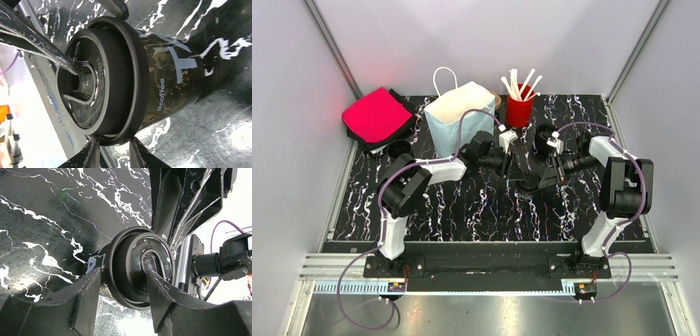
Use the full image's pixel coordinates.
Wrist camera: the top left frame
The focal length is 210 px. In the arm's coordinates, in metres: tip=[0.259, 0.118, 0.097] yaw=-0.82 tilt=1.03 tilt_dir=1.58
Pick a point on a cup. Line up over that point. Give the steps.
Cup: at (168, 85)
Going straight down, the gripper lands at: (188, 117)
Offset right in the picture ≈ 0.025 m, ignoring height (the point only appears left of the landing spot because of the viewpoint)
Offset up in the picture ≈ 0.040 m
Picture right, in the arm's axes = (cos(yaw), sin(yaw)) = (cos(-0.82), sin(-0.82)) = (0.682, -0.731)
Picture up, in the arm's axes = (-sin(yaw), cos(yaw)) = (0.731, 0.682)
Move = offset right × picture right + offset up × picture up = 0.025 × (0.682, -0.731) + 0.040 × (0.731, 0.682) = (0.046, 0.009) m
Target = tip + move = (0.259, 0.118) + (0.046, 0.009) = (0.305, 0.127) m
Length of the move = √(0.046² + 0.009²) = 0.047 m
Lined up to begin with (within 0.02 m)? 0.047 ≥ 0.02, so no
